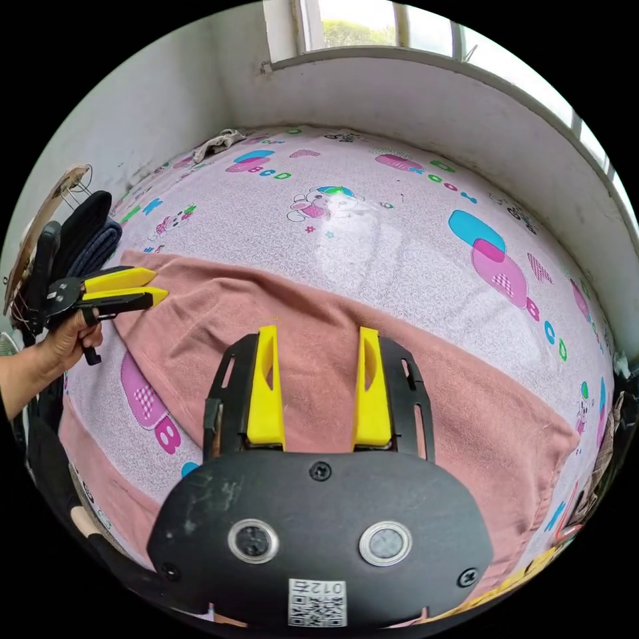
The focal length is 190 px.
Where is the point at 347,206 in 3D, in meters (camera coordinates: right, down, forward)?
(0.046, -0.204, 0.278)

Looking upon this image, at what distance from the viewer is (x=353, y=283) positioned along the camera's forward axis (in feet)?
0.700

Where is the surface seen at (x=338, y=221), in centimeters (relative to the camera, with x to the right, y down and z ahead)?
(2.7, -16.0, 26.0)

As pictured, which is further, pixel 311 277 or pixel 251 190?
pixel 251 190

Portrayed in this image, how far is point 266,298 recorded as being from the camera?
0.206 meters

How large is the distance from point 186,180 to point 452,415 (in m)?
0.846

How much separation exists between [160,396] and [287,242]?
258 millimetres

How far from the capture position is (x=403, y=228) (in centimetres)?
25.3

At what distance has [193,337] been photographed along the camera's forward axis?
0.189 meters

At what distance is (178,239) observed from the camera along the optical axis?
0.881 ft

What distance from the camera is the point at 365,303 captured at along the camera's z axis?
0.661ft

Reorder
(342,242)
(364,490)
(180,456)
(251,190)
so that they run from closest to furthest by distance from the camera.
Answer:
(364,490) → (180,456) → (342,242) → (251,190)

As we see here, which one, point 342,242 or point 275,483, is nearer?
point 275,483

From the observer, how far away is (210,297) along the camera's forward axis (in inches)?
8.17

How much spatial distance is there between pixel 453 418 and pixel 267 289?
23.8 centimetres

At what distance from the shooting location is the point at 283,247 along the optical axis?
241mm

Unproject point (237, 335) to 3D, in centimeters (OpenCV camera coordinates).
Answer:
(-8.8, 0.9, 18.5)

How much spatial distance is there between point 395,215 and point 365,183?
0.411 ft

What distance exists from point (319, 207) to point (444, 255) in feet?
0.707

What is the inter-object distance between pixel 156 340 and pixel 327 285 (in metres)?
0.236

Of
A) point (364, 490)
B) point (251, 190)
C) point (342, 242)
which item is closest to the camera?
point (364, 490)

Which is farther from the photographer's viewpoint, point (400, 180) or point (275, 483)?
point (400, 180)

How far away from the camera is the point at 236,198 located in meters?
0.309
